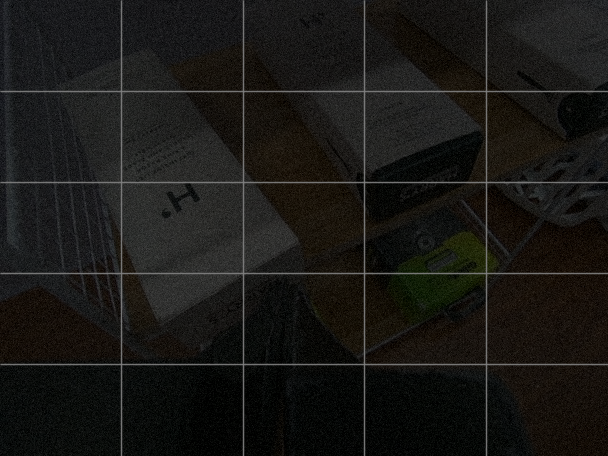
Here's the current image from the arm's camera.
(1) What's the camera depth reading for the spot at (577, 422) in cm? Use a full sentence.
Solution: From the look of it, the spot at (577, 422) is 34.7 centimetres from the camera.
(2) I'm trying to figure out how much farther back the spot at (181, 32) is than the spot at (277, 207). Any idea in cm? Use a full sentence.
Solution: Measured from the camera, the spot at (181, 32) sits behind the spot at (277, 207) by 16.0 centimetres.
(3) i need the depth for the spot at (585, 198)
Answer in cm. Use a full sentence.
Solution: The camera sees the spot at (585, 198) at a depth of 46.9 centimetres.
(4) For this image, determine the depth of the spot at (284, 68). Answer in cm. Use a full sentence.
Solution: The spot at (284, 68) appears at a camera distance of 20.7 centimetres.
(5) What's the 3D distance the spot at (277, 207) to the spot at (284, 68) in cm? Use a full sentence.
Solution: From the spot at (277, 207) to the spot at (284, 68) it is 8.2 centimetres.
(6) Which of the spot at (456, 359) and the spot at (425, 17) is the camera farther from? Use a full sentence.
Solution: Comparing the spot at (425, 17) and the spot at (456, 359), the more distant object is the spot at (456, 359).
